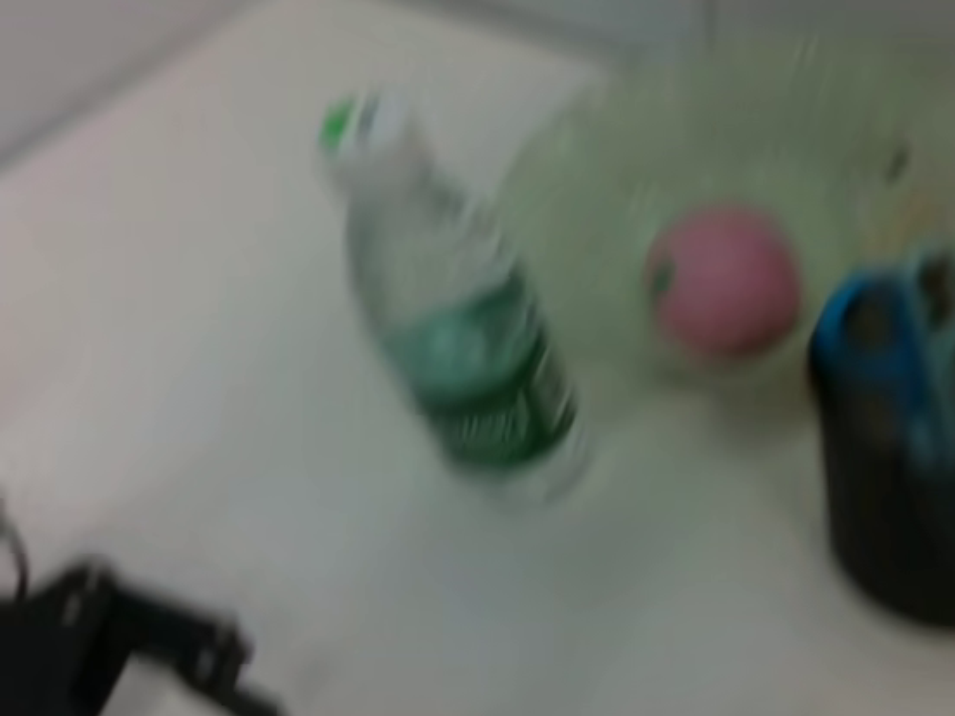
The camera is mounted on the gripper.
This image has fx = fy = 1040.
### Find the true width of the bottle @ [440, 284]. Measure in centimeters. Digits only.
5.5

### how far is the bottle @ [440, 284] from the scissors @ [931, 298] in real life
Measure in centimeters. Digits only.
15.2

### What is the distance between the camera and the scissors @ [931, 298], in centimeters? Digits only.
32.2

